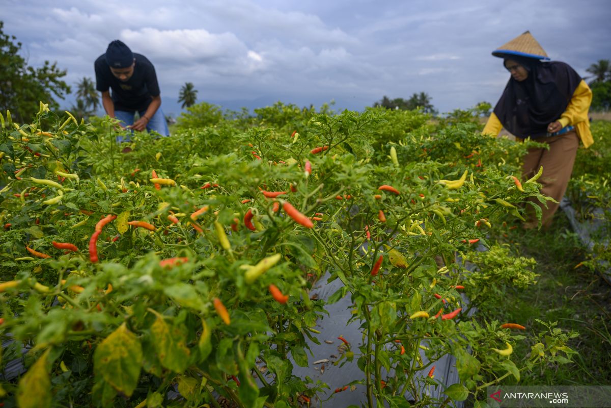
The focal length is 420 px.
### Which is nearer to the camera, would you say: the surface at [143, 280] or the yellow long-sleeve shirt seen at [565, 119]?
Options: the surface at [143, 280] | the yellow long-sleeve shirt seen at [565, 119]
the surface at [143, 280]

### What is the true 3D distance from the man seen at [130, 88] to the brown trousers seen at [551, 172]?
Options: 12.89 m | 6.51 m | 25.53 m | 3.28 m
3.28 m

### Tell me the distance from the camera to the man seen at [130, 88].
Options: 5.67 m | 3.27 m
3.27 m

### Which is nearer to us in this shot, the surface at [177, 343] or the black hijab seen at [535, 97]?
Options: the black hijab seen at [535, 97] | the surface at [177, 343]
the surface at [177, 343]

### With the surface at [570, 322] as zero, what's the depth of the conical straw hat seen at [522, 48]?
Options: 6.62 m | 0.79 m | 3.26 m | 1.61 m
0.79 m

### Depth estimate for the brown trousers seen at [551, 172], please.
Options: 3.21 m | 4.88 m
3.21 m

